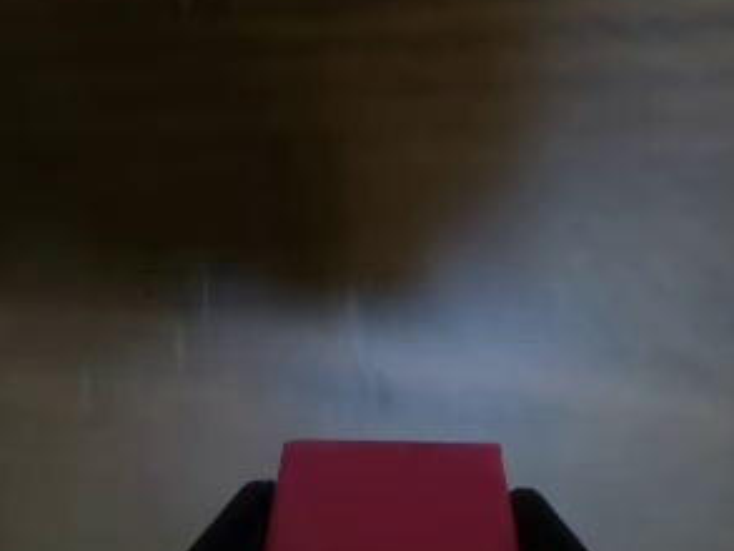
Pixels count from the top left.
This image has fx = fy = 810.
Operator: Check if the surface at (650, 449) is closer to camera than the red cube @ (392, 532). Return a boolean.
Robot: false
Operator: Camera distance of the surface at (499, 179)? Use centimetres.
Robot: I'd say 13.0 cm.
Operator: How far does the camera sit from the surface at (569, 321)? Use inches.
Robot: About 5.5 in.
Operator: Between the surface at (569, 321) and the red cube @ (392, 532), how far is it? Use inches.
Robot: It's about 2.8 in.
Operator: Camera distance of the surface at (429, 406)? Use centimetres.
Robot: That's 14.5 cm.
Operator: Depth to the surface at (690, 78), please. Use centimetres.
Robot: 12.5 cm or so.
